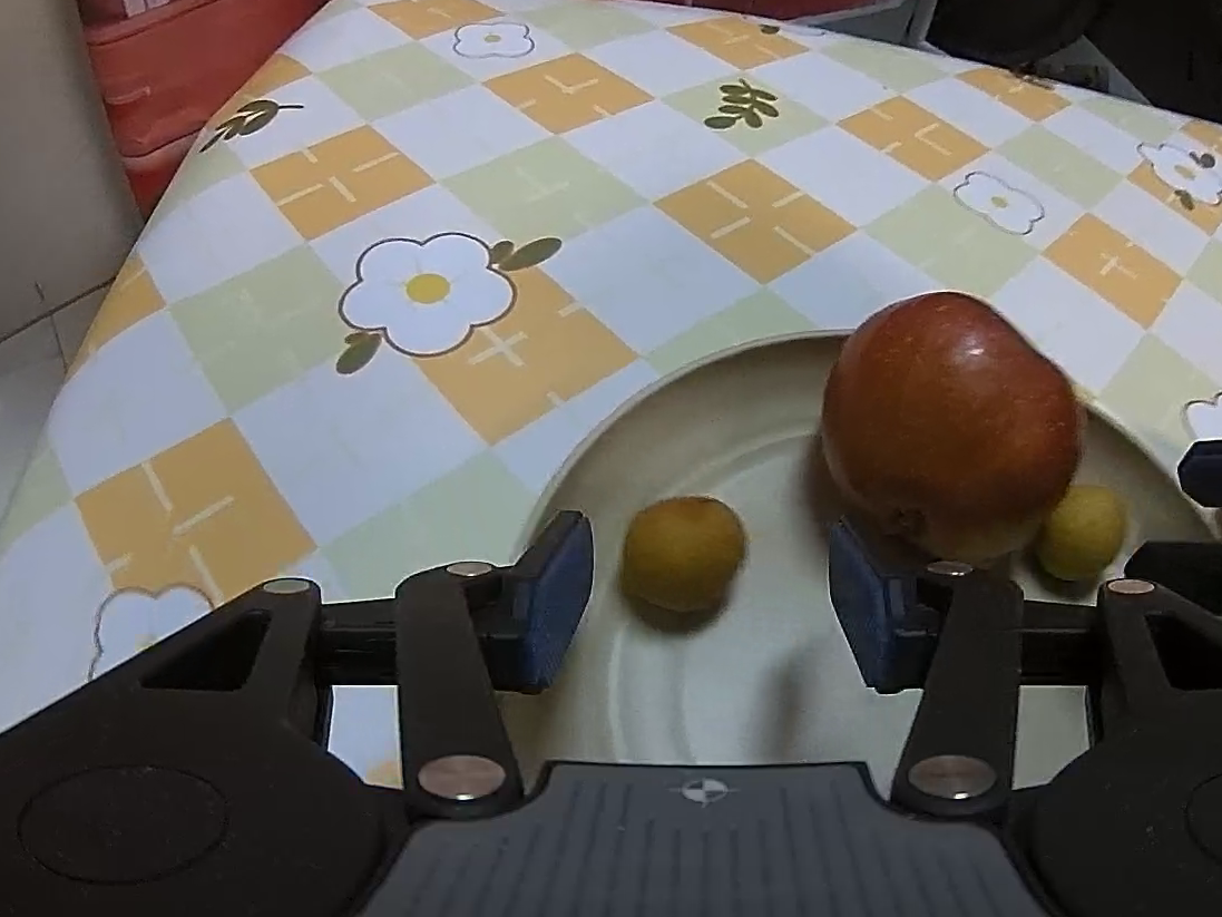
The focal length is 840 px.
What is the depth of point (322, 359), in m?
0.23
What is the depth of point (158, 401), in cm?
20.8
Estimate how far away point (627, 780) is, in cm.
6.2
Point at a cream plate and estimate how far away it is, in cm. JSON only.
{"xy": [763, 681], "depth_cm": 18.0}
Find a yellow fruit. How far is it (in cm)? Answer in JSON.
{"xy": [682, 545], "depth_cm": 17.3}
